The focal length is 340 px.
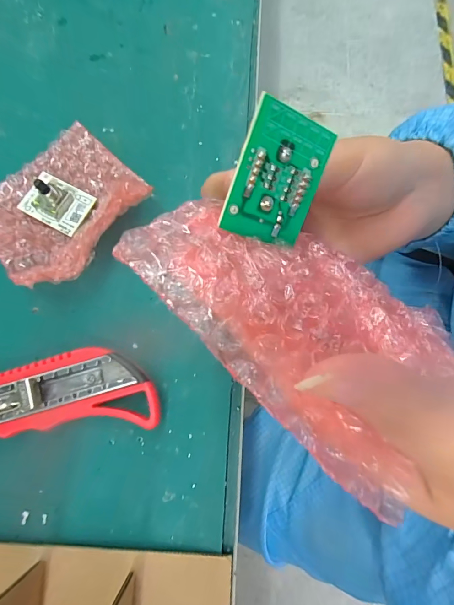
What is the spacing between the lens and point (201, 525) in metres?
0.175

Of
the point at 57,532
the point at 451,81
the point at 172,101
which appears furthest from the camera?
the point at 451,81

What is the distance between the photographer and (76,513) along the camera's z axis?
0.179 metres

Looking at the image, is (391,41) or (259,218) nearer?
(259,218)

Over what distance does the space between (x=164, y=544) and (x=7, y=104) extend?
31.0 centimetres

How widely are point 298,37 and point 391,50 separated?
1.184 ft

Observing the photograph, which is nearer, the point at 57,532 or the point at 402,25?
the point at 57,532

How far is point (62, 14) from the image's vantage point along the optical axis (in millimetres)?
265

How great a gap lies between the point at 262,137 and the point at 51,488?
0.661 ft

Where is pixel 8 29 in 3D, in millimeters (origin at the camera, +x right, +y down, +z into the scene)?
(-172, -215, 264)

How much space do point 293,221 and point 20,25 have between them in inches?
11.97

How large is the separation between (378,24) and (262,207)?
1.669 m

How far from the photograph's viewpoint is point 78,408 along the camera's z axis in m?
0.176

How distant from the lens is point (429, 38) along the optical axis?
133.7 centimetres

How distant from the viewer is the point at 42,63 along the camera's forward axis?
25.5 centimetres

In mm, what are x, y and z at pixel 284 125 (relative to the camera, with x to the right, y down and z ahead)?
(18, -55, 105)

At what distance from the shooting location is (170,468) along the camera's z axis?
184 millimetres

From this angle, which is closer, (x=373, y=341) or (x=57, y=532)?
(x=373, y=341)

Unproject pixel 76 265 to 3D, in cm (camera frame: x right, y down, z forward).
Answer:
(-8.3, -2.1, 18.6)

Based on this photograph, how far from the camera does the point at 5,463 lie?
189mm

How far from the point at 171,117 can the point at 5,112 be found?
12.2 cm

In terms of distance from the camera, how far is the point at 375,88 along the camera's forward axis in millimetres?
1194

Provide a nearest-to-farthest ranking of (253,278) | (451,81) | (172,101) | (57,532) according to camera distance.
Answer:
1. (253,278)
2. (57,532)
3. (172,101)
4. (451,81)
